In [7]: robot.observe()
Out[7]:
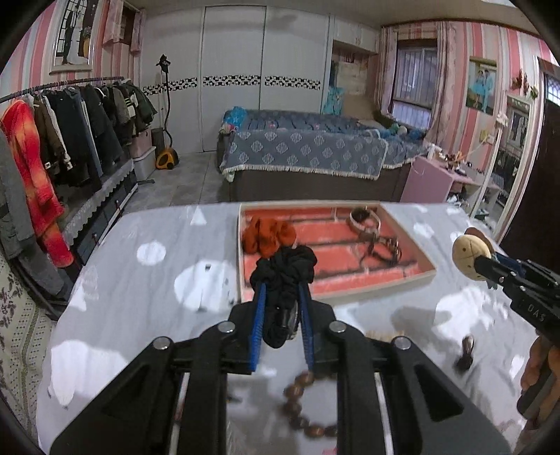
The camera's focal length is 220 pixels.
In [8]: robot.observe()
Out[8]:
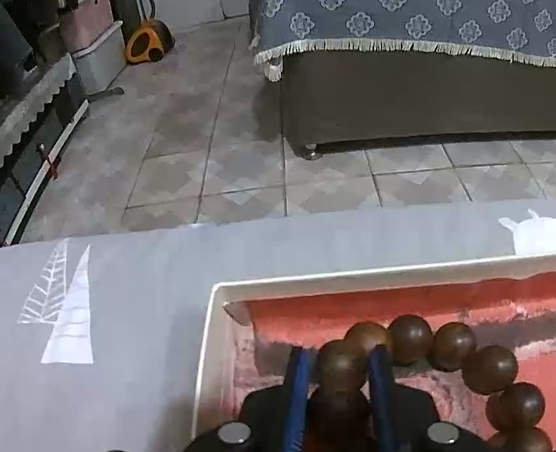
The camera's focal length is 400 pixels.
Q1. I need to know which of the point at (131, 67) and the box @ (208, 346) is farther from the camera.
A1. the point at (131, 67)

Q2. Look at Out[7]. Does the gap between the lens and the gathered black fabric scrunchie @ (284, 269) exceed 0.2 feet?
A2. yes

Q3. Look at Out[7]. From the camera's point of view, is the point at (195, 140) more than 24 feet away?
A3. no

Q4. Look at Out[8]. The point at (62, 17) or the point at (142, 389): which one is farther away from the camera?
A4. the point at (62, 17)

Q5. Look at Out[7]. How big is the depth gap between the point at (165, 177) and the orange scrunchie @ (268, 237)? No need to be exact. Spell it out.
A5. seven feet

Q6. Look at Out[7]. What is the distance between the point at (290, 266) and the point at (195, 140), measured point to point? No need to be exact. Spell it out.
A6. twelve feet

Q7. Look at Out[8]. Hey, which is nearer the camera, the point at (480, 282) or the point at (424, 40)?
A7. the point at (480, 282)

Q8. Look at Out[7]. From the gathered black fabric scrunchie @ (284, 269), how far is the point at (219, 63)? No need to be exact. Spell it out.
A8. twelve feet

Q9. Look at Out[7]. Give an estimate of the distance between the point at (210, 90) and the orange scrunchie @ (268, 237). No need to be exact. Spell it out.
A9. eleven feet

